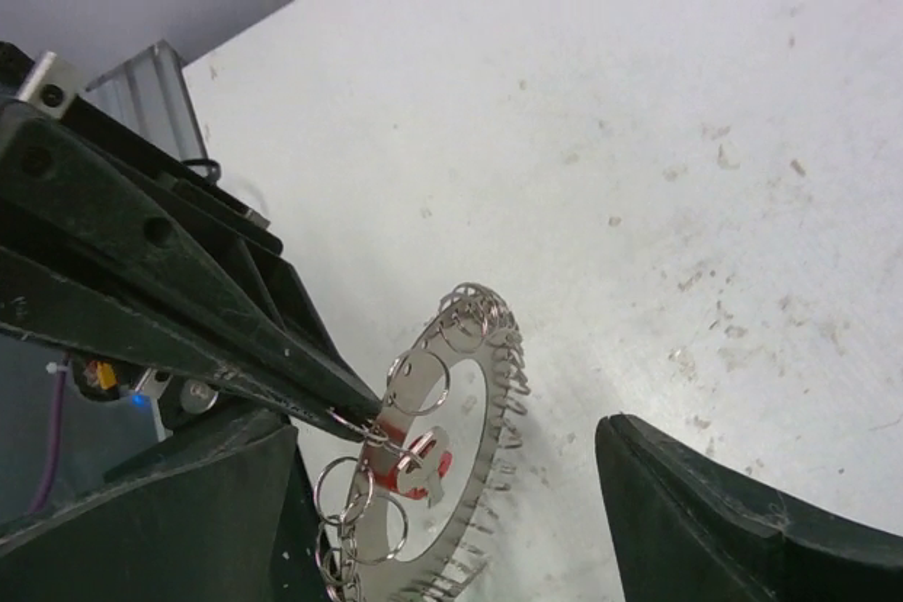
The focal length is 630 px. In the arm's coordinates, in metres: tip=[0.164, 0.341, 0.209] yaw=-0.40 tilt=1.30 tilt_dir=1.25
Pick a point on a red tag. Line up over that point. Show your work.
Red tag: at (388, 457)
Where the gripper would land: (559, 535)
Gap right in the image: about -0.033 m
Gap up in the image: about 0.007 m
Image right, in the arm's axes = (cos(yaw), sin(yaw)) = (cos(-0.40), sin(-0.40)) = (0.921, -0.389)
Image up, in the arm's axes = (-sin(yaw), cos(yaw)) = (0.389, 0.921)
Move = gap right * image right + gap up * image up = -0.033 * (0.921, -0.389) + 0.007 * (0.389, 0.921) = (-0.028, 0.019) m
Goal = tip + move = (0.164, 0.341) + (-0.028, 0.019) = (0.136, 0.360) m
Length of the move = sqrt((-0.028)^2 + 0.019^2) = 0.034 m
Lined up to begin with (within 0.02 m)? 0.034 >= 0.02, so no
